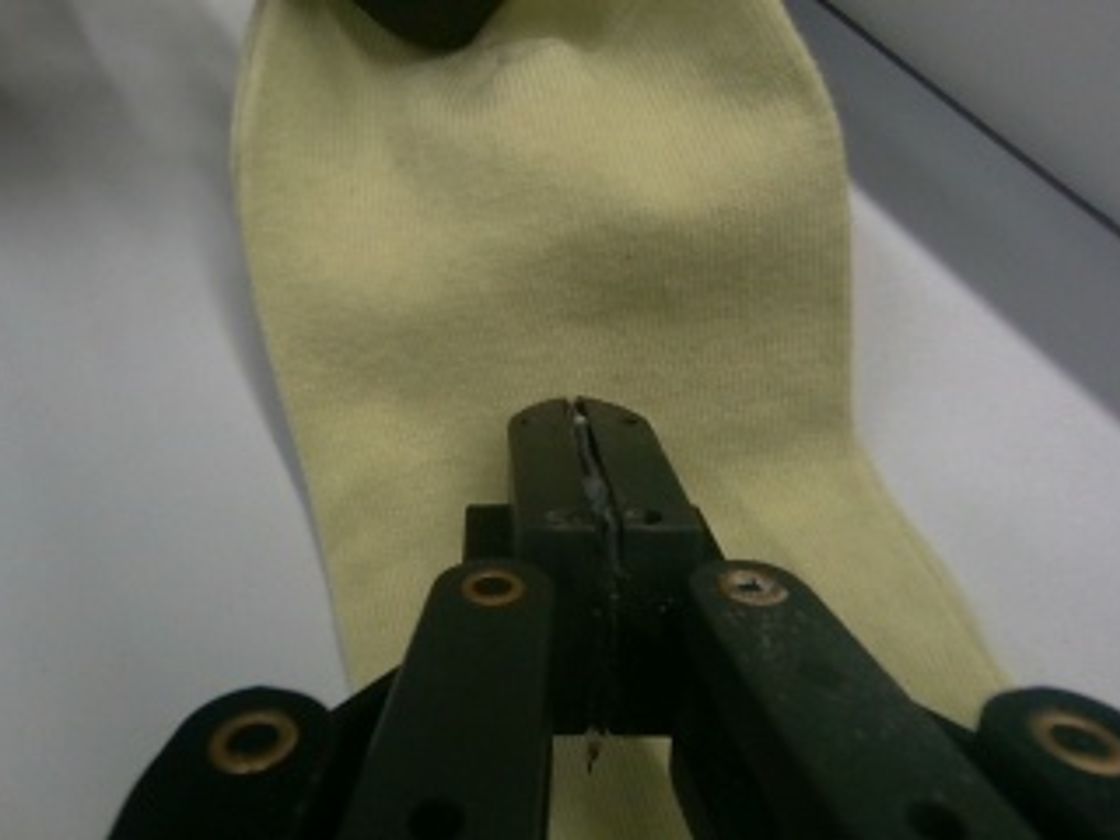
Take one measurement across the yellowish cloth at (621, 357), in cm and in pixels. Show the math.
Actual size ≈ 8.2 cm
Opposite edges: (299, 439), (849, 300)
Size in the image = √((849 − 299)² + (439 − 300)²) = 567 px
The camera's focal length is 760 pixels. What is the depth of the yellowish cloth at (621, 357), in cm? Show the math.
Depth = focal length × actual size ÷ size in the image = 760 × 8.2 ÷ 567 = 11.0 cm
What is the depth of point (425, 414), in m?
0.11
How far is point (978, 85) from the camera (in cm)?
13.9
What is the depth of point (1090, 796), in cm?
4.9
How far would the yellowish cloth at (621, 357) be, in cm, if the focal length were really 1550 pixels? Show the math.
Depth = focal length × actual size ÷ size in the image = 1550 × 8.2 ÷ 567 = 22.4 cm
